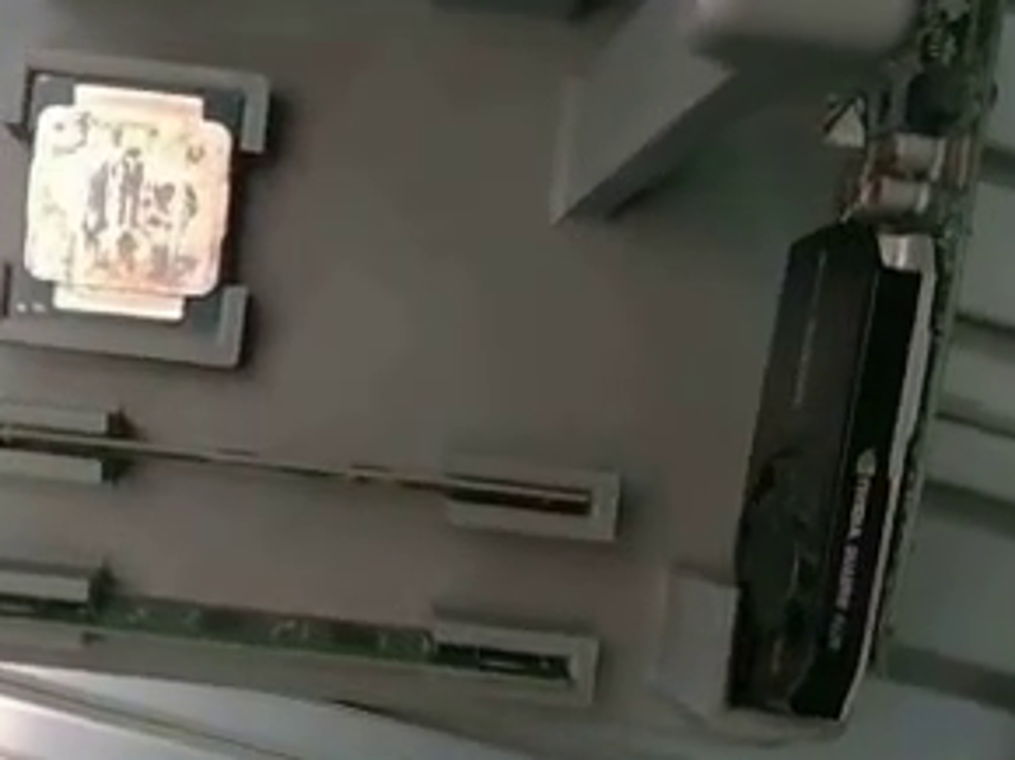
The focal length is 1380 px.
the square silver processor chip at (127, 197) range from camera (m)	0.30
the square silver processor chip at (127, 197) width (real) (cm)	4
